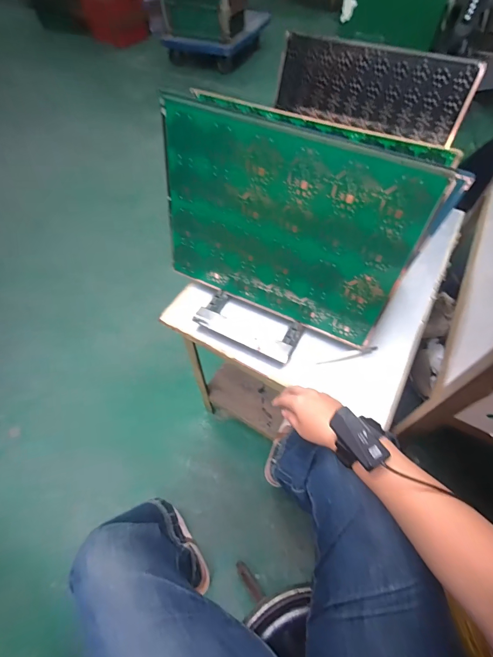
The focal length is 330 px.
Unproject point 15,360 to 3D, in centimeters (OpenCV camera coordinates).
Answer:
(-76.9, 10.7, 110.7)

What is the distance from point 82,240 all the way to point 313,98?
1.12 metres

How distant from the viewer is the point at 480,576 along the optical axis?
0.31 m

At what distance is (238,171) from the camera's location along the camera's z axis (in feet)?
1.69

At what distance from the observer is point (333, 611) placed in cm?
42.6

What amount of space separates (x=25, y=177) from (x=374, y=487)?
206.7 centimetres

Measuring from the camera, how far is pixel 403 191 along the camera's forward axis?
42.0 centimetres

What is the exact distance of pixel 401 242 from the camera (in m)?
0.46

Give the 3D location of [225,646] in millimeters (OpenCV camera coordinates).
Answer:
(-28, 426, 446)

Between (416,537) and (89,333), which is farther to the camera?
(89,333)

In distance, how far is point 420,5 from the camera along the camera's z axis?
1.52 meters

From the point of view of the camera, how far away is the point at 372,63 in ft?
2.23

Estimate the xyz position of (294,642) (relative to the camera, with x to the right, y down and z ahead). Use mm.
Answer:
(71, 469, 497)

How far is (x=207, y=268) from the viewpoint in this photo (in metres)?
0.67

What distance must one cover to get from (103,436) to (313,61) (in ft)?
3.71

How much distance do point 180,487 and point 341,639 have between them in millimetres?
619

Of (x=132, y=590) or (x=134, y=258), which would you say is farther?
(x=134, y=258)

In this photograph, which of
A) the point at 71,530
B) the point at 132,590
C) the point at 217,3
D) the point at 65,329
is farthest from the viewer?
the point at 217,3

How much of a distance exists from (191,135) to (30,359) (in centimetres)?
97.1

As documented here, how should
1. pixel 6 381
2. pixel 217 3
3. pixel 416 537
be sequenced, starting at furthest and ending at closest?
1. pixel 217 3
2. pixel 6 381
3. pixel 416 537

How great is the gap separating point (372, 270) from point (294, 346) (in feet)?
0.66

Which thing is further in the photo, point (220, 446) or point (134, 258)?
point (134, 258)

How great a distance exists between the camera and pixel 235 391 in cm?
96.2
